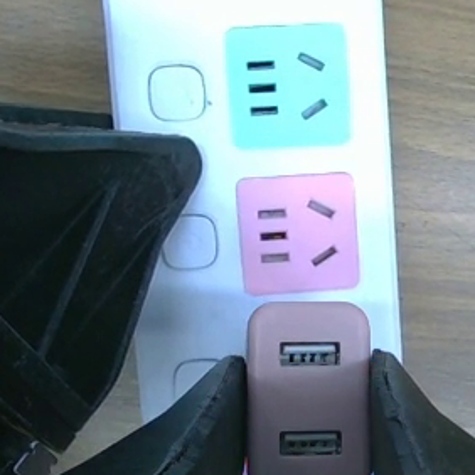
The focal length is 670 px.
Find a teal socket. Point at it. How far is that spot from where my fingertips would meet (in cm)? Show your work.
Where the fingertips would meet: at (310, 372), depth ~ 14.9 cm
Teal socket: at (287, 71), depth ~ 18.7 cm
Forward = object depth - fingertip depth = 18.7 - 14.9 = 3.8 cm
Right of the fingertips ~ -0.8 cm
Down from the fingertips ~ -8.0 cm
Straight-line distance = sqrt(forward**2 + right**2 + down**2) = sqrt(3.8**2 + (-0.8)**2 + (-8.0)**2) = 8.9 cm
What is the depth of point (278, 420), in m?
0.135
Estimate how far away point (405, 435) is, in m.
0.096
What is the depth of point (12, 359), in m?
0.119
